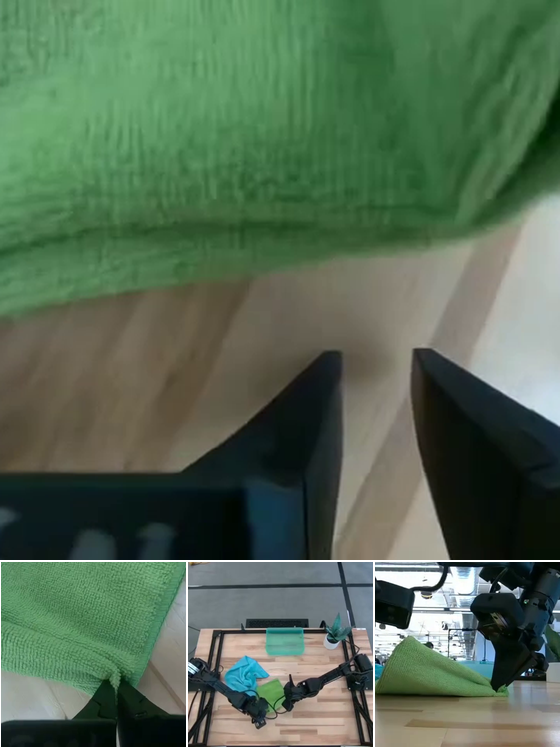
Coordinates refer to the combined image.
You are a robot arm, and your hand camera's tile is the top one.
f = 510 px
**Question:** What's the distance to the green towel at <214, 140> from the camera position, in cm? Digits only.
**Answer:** 9.2

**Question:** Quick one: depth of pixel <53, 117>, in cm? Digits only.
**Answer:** 8.7

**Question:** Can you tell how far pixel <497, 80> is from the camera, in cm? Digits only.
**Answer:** 9.8

